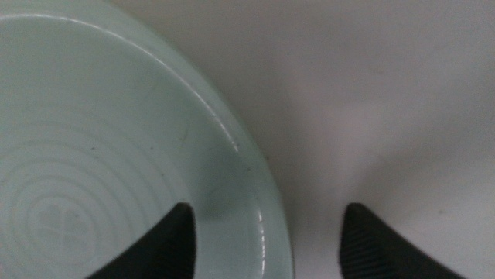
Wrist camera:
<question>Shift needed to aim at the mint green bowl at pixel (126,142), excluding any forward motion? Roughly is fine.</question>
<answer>left by 2 inches / up by 1 inch</answer>
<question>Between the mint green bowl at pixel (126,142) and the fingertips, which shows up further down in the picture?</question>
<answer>the fingertips</answer>
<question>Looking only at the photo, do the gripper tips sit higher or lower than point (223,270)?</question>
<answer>higher</answer>
